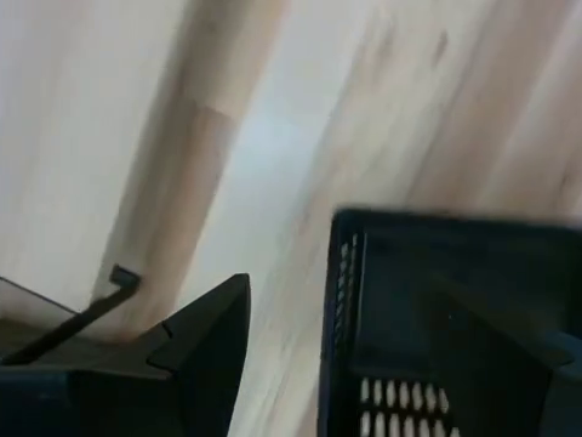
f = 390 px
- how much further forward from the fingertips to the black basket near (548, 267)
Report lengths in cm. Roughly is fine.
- About 9 cm.
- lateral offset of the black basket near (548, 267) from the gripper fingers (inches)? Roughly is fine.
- 5 in to the right.
